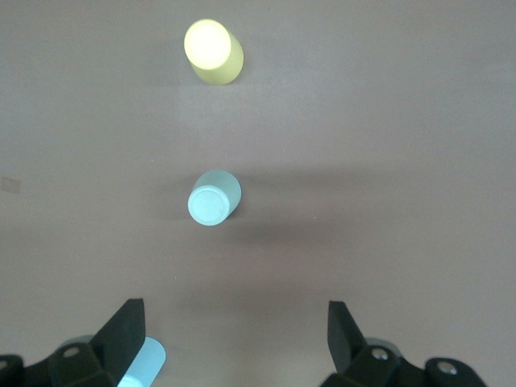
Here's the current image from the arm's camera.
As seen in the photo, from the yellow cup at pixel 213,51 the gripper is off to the right.
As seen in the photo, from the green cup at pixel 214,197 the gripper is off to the right.
